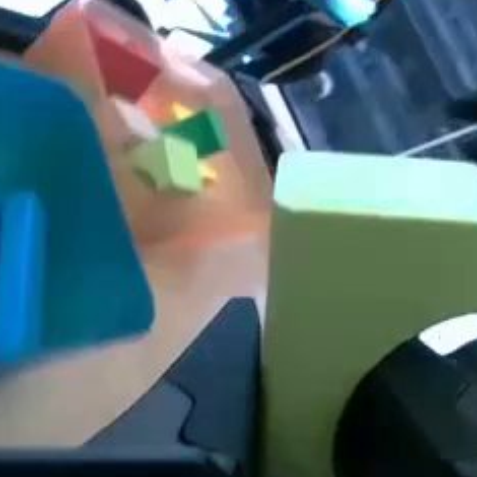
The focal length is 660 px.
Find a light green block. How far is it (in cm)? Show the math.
Position in the image: (165, 159)
Endpoints: (132, 164), (197, 164)
Apparent span = 197 - 132 = 65 px
Physical span ~ 3.6 cm
Distance = focal length * physical span / apparent span = 660 * 3.6 / 65 = 36.6 cm
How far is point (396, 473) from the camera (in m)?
0.071
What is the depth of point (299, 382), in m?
0.078
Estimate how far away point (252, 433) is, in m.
0.071
